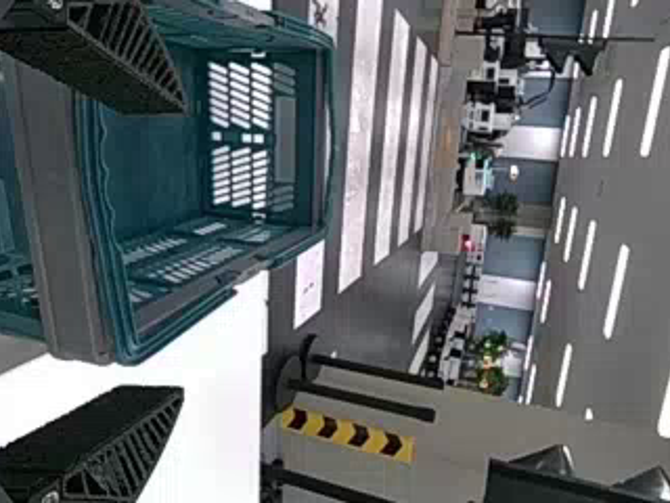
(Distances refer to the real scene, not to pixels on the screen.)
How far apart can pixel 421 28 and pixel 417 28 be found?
0.230 meters

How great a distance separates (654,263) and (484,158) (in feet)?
15.567

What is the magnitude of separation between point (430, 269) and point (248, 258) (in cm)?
780.3

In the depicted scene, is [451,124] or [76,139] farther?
[451,124]

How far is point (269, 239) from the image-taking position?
44.8 cm

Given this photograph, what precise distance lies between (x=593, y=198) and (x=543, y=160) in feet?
18.305

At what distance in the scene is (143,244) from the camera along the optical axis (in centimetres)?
43.7

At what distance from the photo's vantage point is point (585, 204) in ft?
28.445

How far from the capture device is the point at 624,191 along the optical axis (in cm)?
603.1

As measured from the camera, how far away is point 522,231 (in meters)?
13.427

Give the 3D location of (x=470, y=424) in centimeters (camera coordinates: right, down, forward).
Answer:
(81.3, 104.1, 269.1)

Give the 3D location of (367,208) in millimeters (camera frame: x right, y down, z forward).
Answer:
(274, -359, 3790)

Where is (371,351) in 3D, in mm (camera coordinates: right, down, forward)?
(385, 1035, 4718)

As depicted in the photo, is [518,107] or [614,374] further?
[518,107]

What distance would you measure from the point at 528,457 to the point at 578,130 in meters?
10.677

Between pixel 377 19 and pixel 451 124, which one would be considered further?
pixel 451 124

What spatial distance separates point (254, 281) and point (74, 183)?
487 mm

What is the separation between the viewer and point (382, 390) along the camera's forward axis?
3257mm

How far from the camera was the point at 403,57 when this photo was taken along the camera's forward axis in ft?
13.666

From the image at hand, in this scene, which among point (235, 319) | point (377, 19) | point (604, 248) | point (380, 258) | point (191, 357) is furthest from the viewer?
point (604, 248)

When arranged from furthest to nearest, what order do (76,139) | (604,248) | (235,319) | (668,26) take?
(604,248) → (668,26) → (235,319) → (76,139)

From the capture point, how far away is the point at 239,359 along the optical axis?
672 mm

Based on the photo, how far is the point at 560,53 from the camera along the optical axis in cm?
551.8
